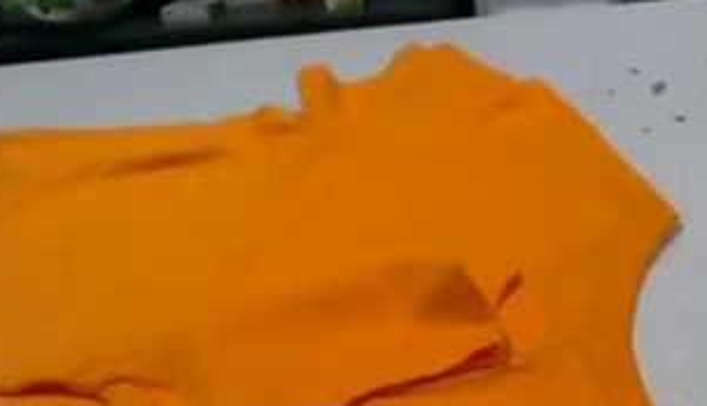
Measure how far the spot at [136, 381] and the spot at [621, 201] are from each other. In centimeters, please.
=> about 22.6 centimeters
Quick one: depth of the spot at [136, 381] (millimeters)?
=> about 330 millimeters
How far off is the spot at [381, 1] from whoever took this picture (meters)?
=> about 1.788 meters
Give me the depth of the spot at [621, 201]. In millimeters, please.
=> about 348 millimeters
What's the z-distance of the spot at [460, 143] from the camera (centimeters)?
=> about 43.5 centimeters
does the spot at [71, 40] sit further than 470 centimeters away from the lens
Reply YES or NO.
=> NO
